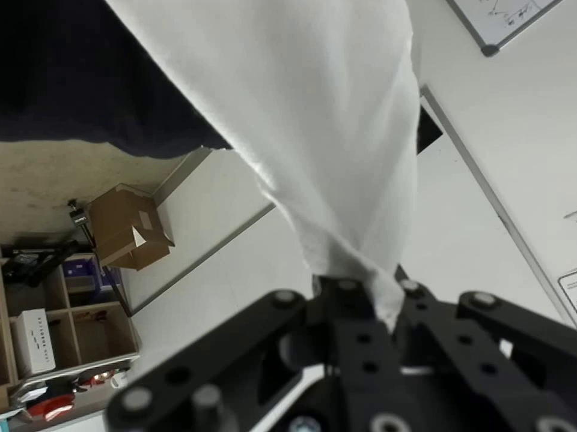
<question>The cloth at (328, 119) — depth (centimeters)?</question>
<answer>roughly 14.6 cm</answer>
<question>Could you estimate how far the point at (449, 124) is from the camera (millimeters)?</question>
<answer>roughly 1715 mm</answer>
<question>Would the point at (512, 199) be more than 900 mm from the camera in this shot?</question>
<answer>yes</answer>
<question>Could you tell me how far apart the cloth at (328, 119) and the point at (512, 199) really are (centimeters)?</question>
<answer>roughly 165.6 cm</answer>
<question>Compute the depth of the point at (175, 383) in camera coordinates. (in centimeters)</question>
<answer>roughly 9.0 cm</answer>
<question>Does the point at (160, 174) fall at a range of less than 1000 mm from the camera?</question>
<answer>no</answer>
